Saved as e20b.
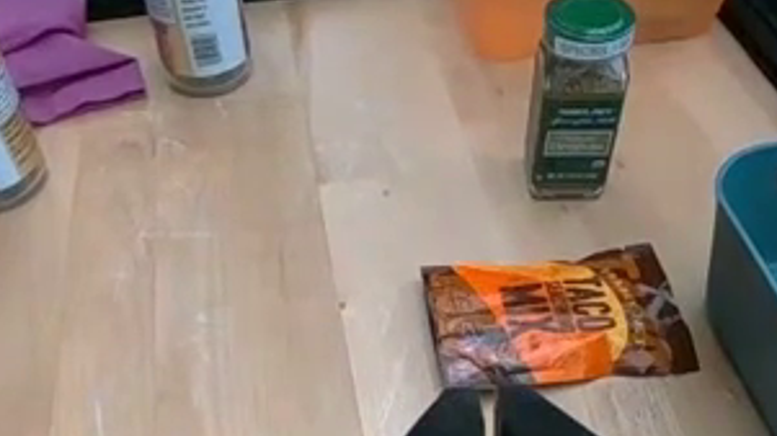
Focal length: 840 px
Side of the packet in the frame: right.
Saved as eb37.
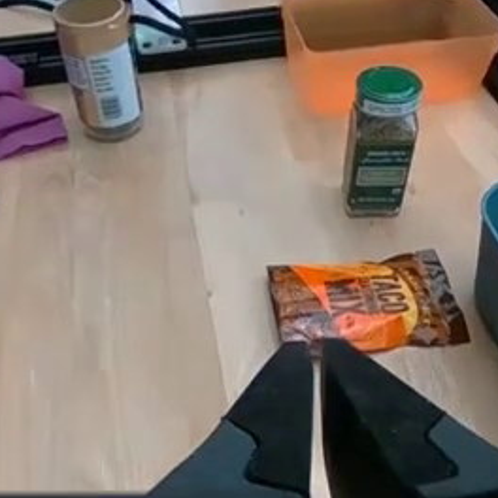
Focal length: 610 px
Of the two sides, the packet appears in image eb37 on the right.
